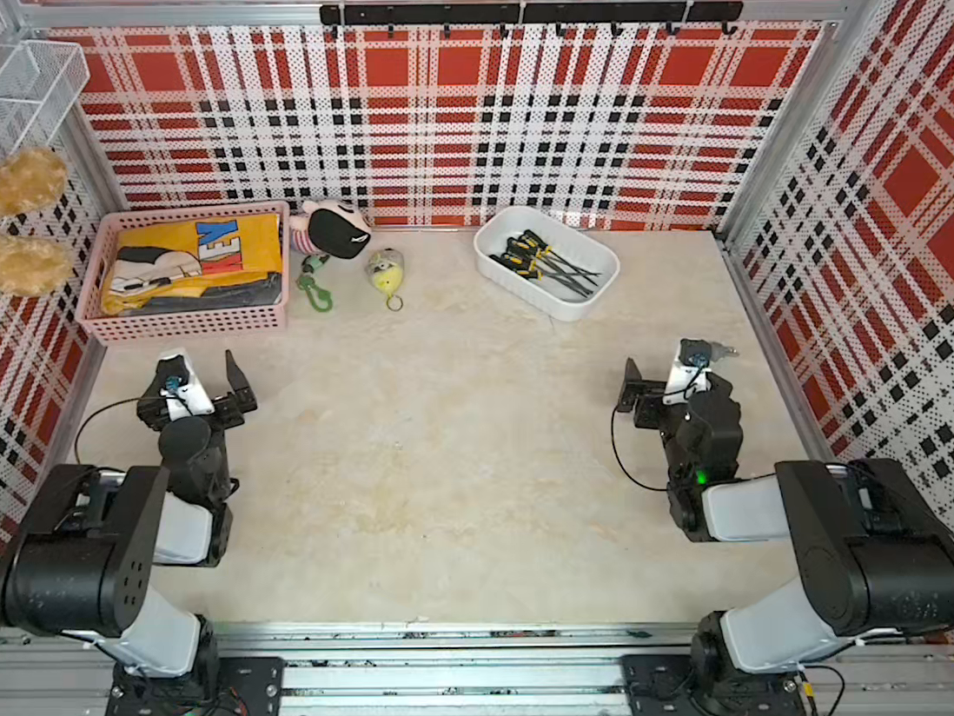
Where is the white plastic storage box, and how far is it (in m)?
(562, 269), 1.179 m
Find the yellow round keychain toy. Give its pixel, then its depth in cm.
(385, 266), 112.5 cm
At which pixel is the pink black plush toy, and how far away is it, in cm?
(321, 228), 109.5 cm
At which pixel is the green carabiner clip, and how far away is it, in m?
(322, 300), 1.136 m
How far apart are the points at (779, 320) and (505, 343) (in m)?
0.505
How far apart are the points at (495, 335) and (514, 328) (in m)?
0.041
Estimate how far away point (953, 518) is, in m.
0.778
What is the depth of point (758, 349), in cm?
107.6
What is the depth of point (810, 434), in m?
1.013
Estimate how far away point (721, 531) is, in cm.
66.2
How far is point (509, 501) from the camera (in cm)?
90.5
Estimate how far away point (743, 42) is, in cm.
97.8
